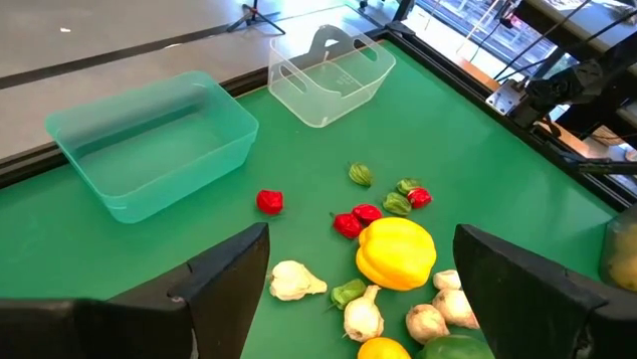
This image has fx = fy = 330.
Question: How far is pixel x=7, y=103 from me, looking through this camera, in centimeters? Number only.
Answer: 133

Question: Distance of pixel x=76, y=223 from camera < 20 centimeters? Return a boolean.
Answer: false

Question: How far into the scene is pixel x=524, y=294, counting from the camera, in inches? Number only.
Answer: 3

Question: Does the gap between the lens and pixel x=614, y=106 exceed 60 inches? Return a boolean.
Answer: false

